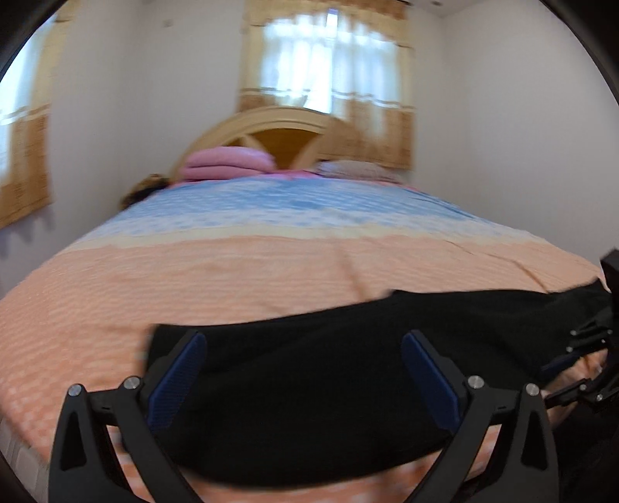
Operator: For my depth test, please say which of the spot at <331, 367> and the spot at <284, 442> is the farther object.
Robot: spot at <331, 367>
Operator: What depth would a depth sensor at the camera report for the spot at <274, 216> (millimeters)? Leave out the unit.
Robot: 595
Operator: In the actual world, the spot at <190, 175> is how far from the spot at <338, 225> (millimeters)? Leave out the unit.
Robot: 1224
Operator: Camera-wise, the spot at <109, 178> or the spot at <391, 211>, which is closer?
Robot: spot at <391, 211>
